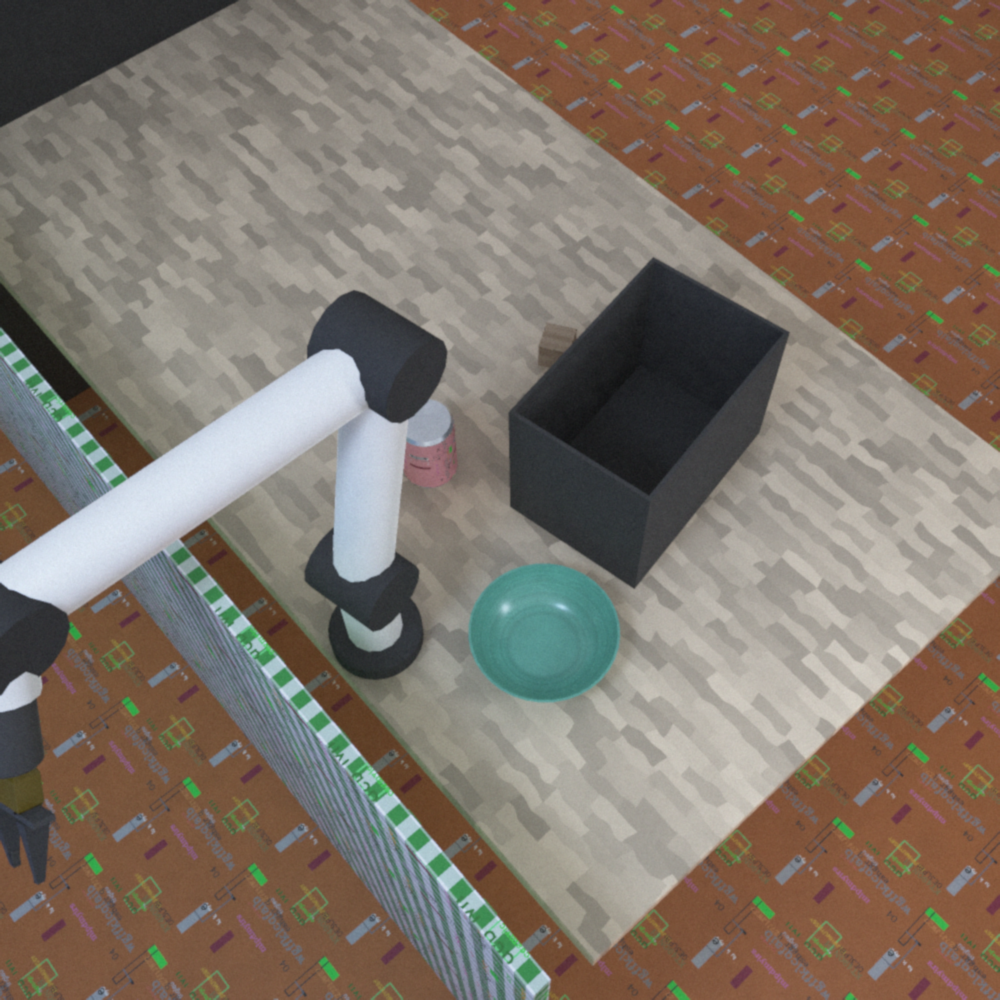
Depth to the can @ (431, 446), please. Roughly is fine.
=> 1.5 m
I need the actual distance from the bowl @ (544, 633) to the can @ (431, 446), not the on-screen one. Roughly is fine.
=> 0.3 m
What is the distance between the camera and the cube @ (554, 343)? Roughly is fine.
=> 1.7 m
How far does the cube @ (554, 343) sit from the spot at pixel (19, 202)? Roughly is fine.
=> 0.9 m
